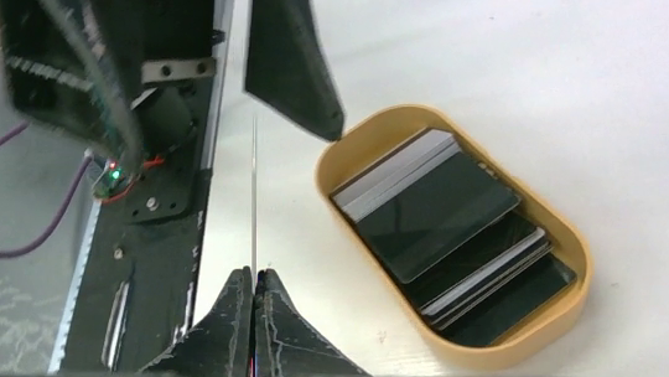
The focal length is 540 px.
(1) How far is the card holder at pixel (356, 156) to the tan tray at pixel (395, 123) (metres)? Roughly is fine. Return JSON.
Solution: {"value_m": 0.04}
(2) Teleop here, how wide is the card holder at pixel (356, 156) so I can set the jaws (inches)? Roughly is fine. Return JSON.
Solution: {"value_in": 4}
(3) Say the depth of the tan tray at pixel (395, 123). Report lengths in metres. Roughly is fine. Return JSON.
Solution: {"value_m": 0.39}
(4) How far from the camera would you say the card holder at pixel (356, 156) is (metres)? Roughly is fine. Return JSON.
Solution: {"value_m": 0.40}
